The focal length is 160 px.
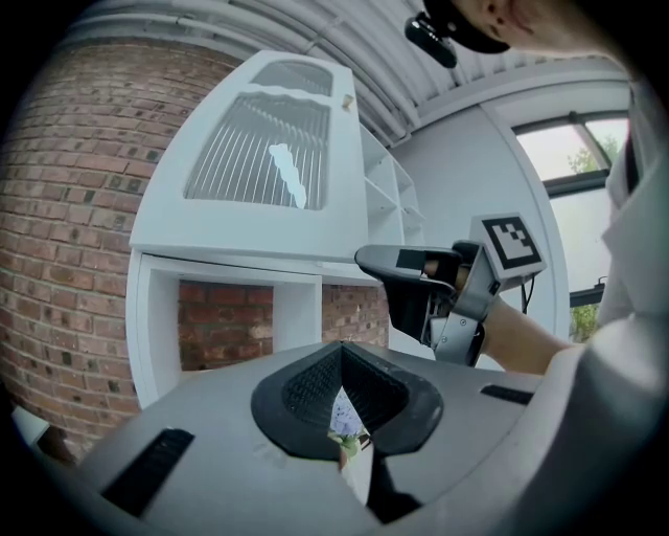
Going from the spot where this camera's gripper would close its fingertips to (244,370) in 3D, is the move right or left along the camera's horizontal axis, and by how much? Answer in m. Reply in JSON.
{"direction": "left", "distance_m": 0.056}

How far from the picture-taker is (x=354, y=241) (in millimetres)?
191

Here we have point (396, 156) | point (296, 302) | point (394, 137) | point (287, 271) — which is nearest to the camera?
point (287, 271)

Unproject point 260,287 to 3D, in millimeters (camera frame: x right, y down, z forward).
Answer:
(-253, 73, 490)

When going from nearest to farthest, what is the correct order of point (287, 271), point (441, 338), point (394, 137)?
1. point (441, 338)
2. point (287, 271)
3. point (394, 137)

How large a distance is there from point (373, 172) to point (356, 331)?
2.708 ft

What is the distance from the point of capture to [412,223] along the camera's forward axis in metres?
0.77

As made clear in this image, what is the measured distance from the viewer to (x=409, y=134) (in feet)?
3.49

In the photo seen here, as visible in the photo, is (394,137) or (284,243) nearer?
(284,243)

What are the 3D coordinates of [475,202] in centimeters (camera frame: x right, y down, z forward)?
(93.2, -42.6, 82.3)

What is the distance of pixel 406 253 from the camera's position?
0.484 feet

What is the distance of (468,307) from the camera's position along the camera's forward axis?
105 millimetres

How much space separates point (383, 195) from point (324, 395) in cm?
60.0

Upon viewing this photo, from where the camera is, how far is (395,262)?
5.97 inches

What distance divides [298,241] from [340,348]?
0.12 m

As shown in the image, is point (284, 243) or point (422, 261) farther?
point (284, 243)

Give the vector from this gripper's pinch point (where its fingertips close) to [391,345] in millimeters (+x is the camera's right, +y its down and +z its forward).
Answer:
(327, 444, 774)

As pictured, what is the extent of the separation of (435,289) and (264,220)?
19.0 cm

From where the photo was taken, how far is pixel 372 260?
166mm

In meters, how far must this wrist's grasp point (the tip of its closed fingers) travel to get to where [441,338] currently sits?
0.09

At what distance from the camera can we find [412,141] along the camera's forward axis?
120.3cm

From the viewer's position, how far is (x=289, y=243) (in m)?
0.16

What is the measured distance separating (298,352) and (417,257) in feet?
0.42

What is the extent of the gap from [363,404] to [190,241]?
0.21 metres

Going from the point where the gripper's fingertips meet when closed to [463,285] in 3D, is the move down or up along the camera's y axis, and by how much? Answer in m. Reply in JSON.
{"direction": "up", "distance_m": 0.034}

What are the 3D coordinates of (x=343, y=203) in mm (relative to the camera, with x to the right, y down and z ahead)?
(8, -79, 193)
